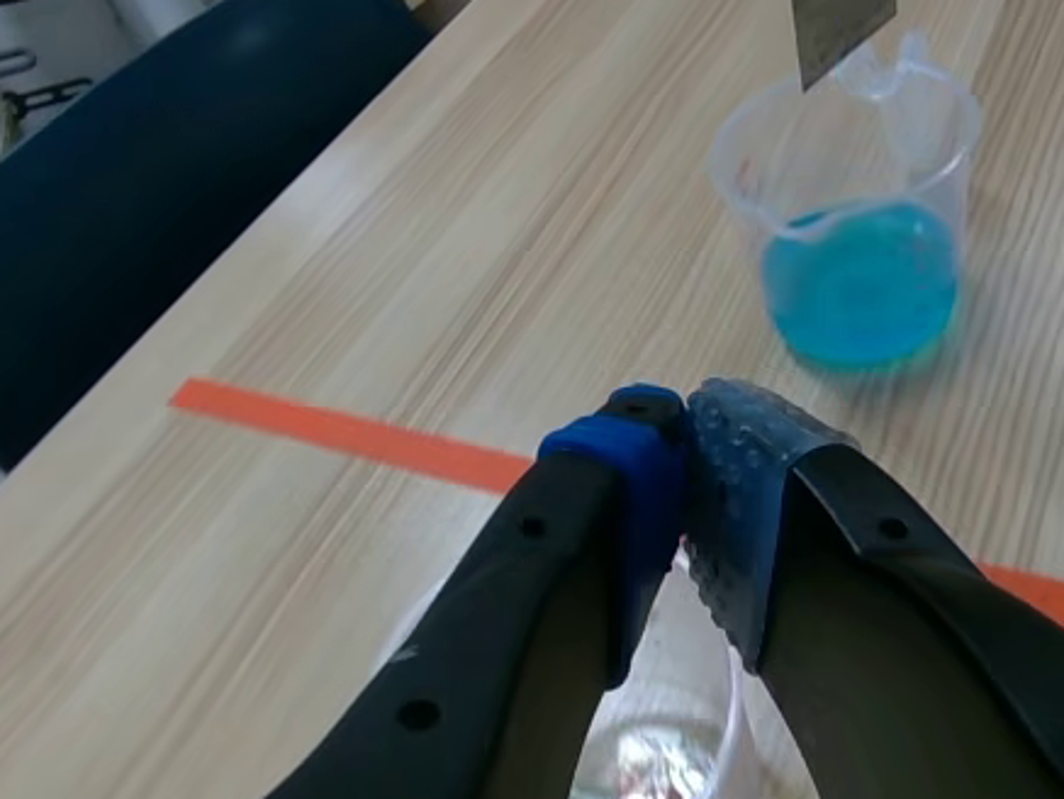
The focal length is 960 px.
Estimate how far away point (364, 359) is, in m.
0.479
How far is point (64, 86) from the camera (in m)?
2.249
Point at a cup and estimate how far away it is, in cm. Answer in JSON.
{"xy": [841, 179], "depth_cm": 40.1}
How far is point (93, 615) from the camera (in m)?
0.411
